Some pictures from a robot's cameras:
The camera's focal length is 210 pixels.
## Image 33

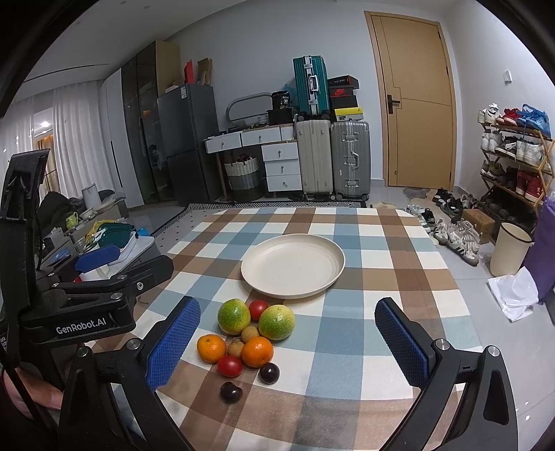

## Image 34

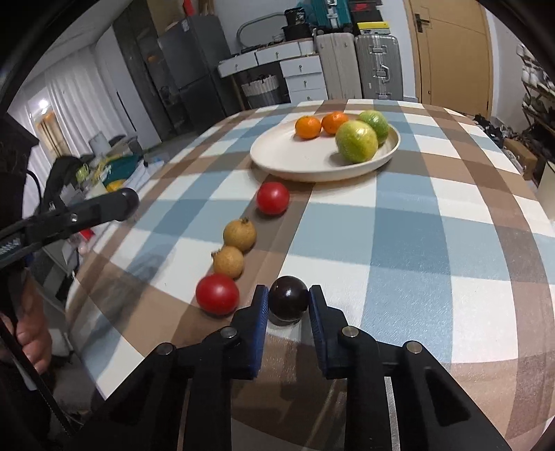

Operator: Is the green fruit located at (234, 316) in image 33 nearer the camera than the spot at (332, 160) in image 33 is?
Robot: yes
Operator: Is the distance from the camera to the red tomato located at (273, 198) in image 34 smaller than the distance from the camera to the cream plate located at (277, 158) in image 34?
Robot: yes
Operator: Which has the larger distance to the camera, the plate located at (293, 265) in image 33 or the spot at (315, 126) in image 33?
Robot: spot at (315, 126) in image 33
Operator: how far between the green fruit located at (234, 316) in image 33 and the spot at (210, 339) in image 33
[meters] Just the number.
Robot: 0.05
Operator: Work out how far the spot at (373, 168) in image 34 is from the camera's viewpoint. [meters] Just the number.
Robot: 0.20
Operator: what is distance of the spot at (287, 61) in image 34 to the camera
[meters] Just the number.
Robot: 1.53
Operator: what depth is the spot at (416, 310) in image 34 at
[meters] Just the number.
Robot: 0.12
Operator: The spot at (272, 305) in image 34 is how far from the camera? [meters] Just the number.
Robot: 0.12
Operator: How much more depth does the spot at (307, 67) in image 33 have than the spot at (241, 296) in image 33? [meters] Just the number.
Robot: 1.35
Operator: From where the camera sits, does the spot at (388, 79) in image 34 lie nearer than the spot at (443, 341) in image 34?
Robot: no
